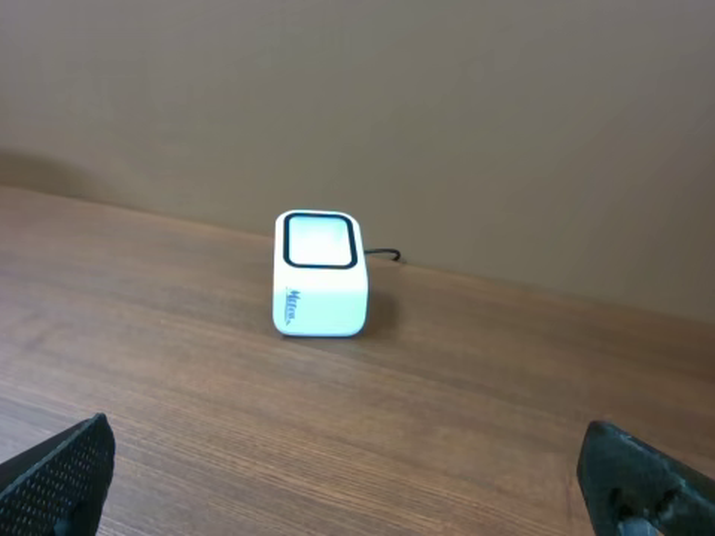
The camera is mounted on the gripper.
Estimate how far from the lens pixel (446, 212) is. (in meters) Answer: 0.608 m.
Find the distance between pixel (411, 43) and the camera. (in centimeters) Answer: 53.8 cm.
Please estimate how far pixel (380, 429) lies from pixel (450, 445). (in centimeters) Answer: 5.3 cm.
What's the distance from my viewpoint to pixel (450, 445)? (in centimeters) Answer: 35.8 cm.
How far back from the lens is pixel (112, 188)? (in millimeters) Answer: 732 mm.
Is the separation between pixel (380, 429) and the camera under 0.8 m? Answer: Yes.
